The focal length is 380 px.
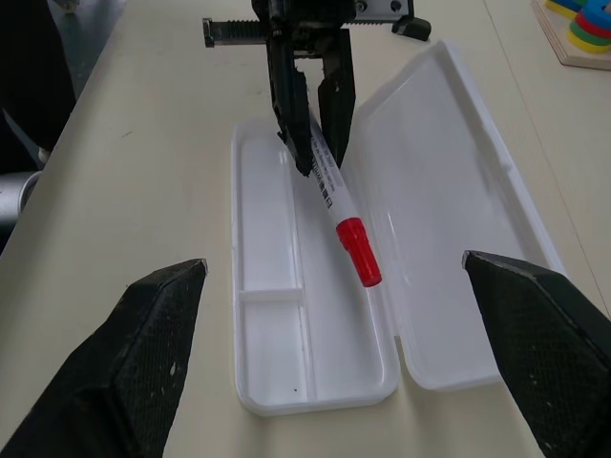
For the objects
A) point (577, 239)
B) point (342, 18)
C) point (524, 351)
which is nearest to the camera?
point (524, 351)

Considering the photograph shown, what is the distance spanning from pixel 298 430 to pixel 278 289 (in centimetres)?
7.7

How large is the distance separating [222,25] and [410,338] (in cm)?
20.1

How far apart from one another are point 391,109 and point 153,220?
174 mm

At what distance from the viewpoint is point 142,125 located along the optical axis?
278mm

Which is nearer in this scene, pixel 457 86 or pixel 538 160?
pixel 457 86

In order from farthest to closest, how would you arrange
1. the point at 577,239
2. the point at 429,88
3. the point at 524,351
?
the point at 577,239 → the point at 429,88 → the point at 524,351

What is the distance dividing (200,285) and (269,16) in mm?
160

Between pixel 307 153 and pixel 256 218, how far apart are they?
2.80 inches

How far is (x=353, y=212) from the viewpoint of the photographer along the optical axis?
18.8 cm

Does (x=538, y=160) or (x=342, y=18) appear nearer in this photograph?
(x=342, y=18)

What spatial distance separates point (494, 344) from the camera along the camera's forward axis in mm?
87

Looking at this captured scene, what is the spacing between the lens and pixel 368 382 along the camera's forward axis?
0.208 m

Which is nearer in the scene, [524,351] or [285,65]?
[524,351]

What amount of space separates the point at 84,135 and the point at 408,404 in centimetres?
27.8

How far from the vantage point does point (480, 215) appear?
0.603 feet

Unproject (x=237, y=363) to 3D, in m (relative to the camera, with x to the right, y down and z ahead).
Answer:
(-0.035, 0.072, 0.203)

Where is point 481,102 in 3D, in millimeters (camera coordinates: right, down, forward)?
(93, -66, 193)

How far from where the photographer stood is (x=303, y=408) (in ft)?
0.647

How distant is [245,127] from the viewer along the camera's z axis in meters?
0.288

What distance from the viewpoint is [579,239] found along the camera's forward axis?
0.290m

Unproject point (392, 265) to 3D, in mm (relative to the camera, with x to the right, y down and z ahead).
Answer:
(56, 22, 232)

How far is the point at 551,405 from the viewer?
0.221ft
